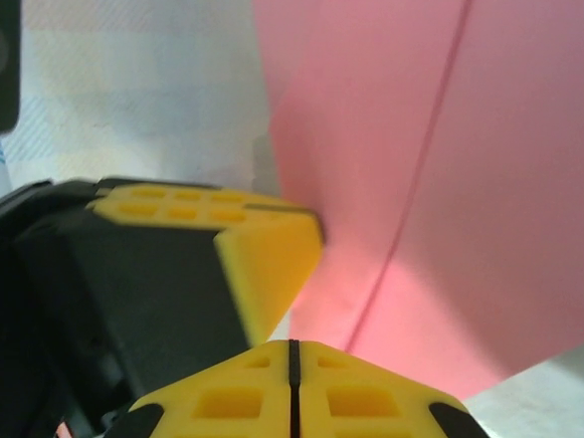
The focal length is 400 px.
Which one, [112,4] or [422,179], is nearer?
[422,179]

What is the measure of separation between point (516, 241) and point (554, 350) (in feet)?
0.084

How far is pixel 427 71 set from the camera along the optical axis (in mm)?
89

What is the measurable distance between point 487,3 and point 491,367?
8.4cm

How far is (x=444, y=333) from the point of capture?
0.348ft

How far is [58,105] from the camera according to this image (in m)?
0.287

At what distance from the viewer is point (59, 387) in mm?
103

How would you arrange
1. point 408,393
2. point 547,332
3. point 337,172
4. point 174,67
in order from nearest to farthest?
1. point 408,393
2. point 547,332
3. point 337,172
4. point 174,67

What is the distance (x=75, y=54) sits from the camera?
0.772ft

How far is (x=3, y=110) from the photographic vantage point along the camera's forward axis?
0.103 m

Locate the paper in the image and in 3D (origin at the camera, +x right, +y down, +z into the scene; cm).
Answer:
(495, 171), at (4.4, -1.0, 8.5)

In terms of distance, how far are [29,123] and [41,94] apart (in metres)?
0.072

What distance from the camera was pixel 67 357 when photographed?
10.2 cm

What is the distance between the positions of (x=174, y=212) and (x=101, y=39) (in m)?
0.152

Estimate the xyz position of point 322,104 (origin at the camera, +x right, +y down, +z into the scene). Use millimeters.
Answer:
(9, -33, 113)

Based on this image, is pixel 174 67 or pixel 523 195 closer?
pixel 523 195

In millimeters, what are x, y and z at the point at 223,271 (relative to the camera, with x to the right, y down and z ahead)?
(-17, 13, 96)

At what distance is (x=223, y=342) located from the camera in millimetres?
103
